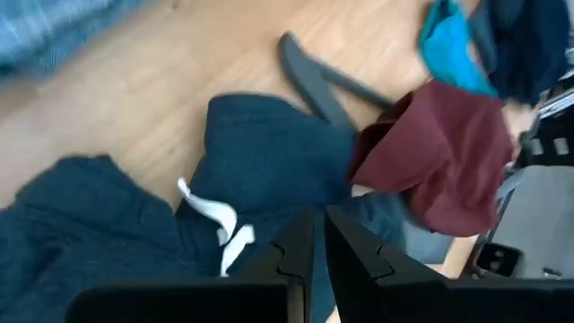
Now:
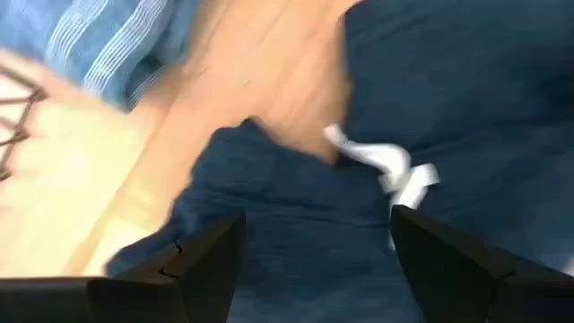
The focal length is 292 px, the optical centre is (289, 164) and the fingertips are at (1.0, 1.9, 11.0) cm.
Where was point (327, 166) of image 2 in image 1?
[171, 212]
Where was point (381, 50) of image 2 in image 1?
[235, 132]
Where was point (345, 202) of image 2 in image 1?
[181, 245]
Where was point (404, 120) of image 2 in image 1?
[241, 187]
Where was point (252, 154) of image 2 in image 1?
[107, 187]
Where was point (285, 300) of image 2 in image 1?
out of view
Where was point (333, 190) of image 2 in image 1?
[173, 234]
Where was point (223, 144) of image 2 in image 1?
[78, 171]
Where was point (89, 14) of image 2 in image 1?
out of view
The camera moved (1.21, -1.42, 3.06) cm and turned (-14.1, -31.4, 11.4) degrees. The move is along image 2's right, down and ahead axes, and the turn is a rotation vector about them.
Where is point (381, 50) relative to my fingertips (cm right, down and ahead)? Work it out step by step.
Match in image 1: (235, 132)
Lens distortion: small
Without the rotation = (235, 132) rotated by (14.1, 31.4, -11.4) degrees = (388, 46)
Parallax in x = 388 - 381 = 7 px, too small to triangulate
Depth ≈ 13.9 cm
Right of the camera = (x - centre x) * depth / focal length = (381 - 289) * 13.9 / 292 = 4.4 cm
Down from the camera = (y - centre y) * depth / focal length = (50 - 164) * 13.9 / 292 = -5.4 cm
Offset = (right, down, depth) - fingertips = (4.4, -5.4, 13.9) - (1.0, 1.9, 11.0) = (3.4, -7.3, 2.9) cm
Between the fingers? no
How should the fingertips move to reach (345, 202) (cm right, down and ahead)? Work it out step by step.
Match in image 1: (181, 245)
Lens distortion: small
Without the rotation = (181, 245) rotated by (14.1, 31.4, -11.4) degrees = (357, 171)
Parallax in y = 171 - 202 = -31 px
Pixels from centre = 171 - 164 = 7 px
Depth = (focal length * move down - pixels from centre * move ahead) / parallax = (292 * (-1.42) - 7 * 3.06) / (-31) = (-414.64 - 21.42) / (-31) = -436.06 / (-31) = 14.1 cm
Right of the camera = (x - centre x) * depth / focal length = (345 - 289) * 14.1 / 292 = 2.7 cm
Down from the camera = (y - centre y) * depth / focal length = (202 - 164) * 14.1 / 292 = 1.8 cm
Offset = (right, down, depth) - fingertips = (2.7, 1.8, 14.1) - (1.0, 1.9, 11.0) = (1.7, -0.1, 3.1) cm
Between the fingers? no
